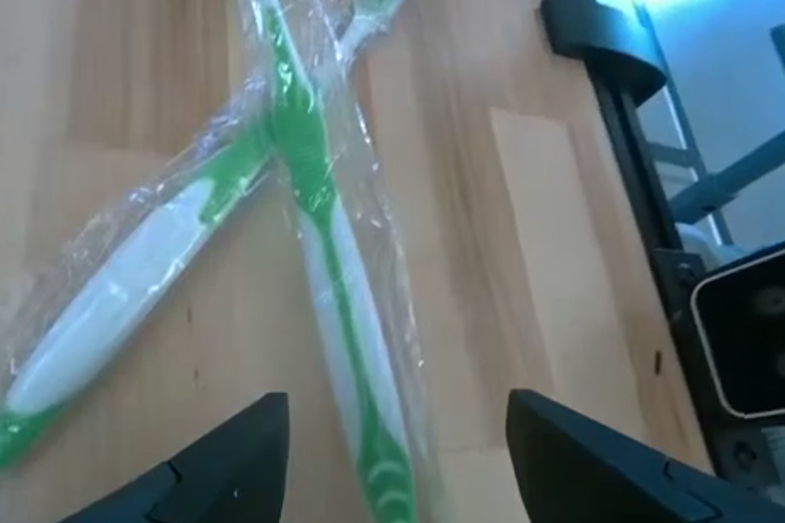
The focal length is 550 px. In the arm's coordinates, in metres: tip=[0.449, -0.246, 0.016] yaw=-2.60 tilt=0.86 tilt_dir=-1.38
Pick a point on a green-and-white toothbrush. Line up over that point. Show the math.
Green-and-white toothbrush: at (349, 324)
Where the gripper would land: (380, 420)
Offset right in the image ≈ -0.007 m
Offset up in the image ≈ 0.022 m
Image right, in the arm's axes = (cos(yaw), sin(yaw)) = (cos(-2.60), sin(-2.60)) = (-0.857, -0.516)
Image up, in the arm's axes = (-sin(yaw), cos(yaw)) = (0.516, -0.857)
Move = offset right × image right + offset up × image up = -0.007 × (-0.857, -0.516) + 0.022 × (0.516, -0.857) = (0.017, -0.015) m
Goal = tip + move = (0.449, -0.246) + (0.017, -0.015) = (0.466, -0.261) m
Length of the move = √(0.017² + (-0.015)²) = 0.023 m
Lined up before moving (within 0.02 m)? 0.023 ≥ 0.02, so no
